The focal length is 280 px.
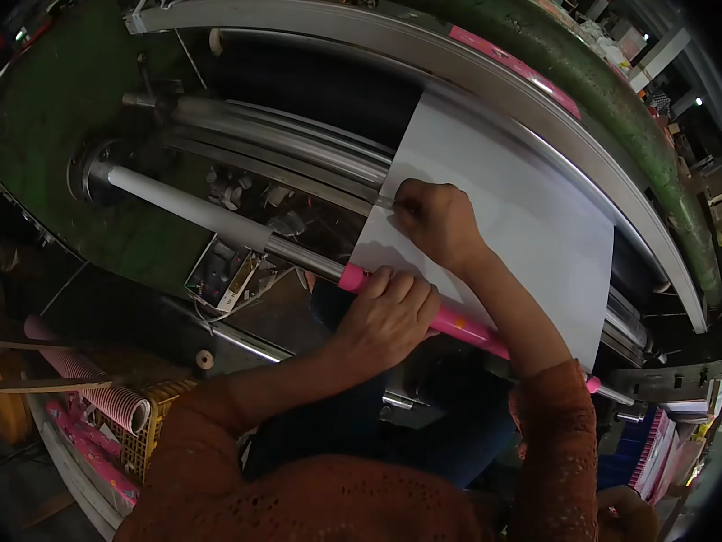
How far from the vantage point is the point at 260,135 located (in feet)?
1.121

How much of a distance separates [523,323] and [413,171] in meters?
0.230

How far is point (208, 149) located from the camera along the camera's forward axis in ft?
1.070

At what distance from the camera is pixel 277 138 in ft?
1.131

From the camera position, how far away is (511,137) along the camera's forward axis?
36.2 cm

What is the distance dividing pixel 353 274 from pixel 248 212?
78.9cm

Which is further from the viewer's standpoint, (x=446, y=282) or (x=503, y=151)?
(x=503, y=151)

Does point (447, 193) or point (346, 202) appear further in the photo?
point (346, 202)

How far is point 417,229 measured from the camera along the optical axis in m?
0.283

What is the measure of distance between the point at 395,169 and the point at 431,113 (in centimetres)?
12.1

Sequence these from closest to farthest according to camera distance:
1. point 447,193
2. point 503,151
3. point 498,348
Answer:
point 447,193 < point 498,348 < point 503,151

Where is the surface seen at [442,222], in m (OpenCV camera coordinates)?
(0.080, -0.047, 0.261)

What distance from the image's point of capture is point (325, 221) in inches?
37.61

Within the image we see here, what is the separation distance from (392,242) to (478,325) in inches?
5.53

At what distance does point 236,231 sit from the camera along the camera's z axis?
28.3 centimetres

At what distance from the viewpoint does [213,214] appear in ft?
0.953

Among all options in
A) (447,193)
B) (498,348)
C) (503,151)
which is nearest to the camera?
(447,193)

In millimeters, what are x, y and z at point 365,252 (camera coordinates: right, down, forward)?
(6, -21, 322)

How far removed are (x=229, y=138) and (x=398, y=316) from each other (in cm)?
33.0

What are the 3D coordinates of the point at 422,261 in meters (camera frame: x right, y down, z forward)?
(0.075, -0.012, 0.331)

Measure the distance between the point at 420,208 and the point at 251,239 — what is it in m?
0.181

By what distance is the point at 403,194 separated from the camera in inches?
11.69
